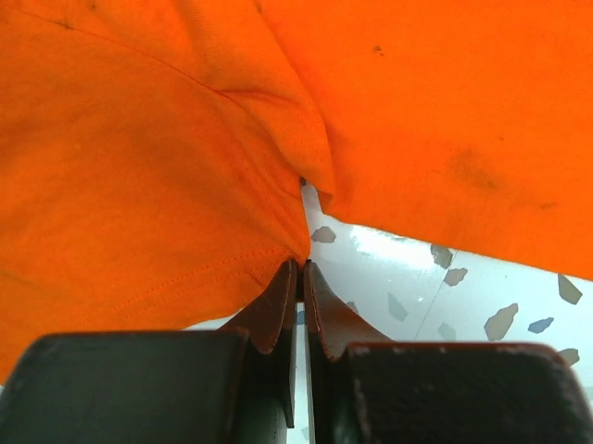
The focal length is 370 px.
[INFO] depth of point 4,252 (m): 0.148
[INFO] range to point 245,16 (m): 0.123
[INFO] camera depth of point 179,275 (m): 0.152
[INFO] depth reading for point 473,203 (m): 0.148
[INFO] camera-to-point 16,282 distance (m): 0.154
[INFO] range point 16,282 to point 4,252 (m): 0.014
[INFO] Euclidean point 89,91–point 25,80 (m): 0.023
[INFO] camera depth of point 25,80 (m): 0.130
